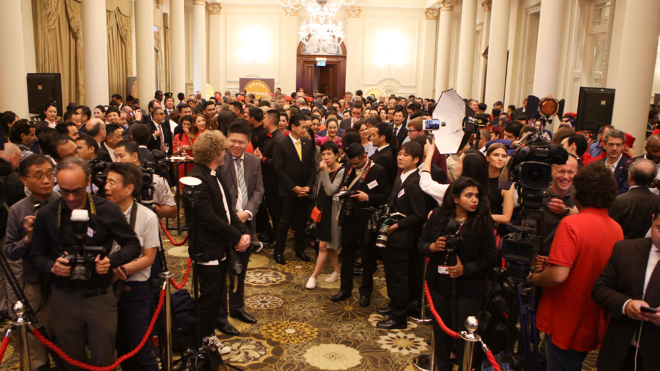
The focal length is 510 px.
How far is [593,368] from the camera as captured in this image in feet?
13.6

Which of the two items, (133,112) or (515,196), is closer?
(515,196)

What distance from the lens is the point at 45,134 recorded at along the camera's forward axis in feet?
15.7

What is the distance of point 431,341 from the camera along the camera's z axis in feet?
13.9

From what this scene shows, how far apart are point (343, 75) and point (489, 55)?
38.7 ft

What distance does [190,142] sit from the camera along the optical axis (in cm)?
777

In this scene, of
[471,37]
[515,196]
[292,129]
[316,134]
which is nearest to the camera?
[515,196]

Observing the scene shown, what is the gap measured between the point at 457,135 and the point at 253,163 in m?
2.14

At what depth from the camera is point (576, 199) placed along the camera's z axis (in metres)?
3.03

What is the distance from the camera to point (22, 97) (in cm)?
784

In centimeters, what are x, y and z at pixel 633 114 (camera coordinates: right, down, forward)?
(444, -104, 770)

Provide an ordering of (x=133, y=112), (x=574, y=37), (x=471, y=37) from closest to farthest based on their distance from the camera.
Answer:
(x=133, y=112)
(x=574, y=37)
(x=471, y=37)

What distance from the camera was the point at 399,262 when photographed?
4547mm

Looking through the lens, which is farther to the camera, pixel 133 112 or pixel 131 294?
pixel 133 112

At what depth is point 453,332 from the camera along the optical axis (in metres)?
3.17

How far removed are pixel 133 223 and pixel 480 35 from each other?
18053mm

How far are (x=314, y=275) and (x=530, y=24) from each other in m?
12.5

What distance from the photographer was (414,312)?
500 cm

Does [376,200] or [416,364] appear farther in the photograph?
[376,200]

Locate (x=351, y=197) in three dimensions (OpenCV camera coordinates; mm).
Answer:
(201, 119, 4969)

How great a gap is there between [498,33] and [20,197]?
1282 centimetres

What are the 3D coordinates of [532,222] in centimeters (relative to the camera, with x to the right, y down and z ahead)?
(109, 20, 282)

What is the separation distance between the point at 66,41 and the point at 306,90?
1465cm
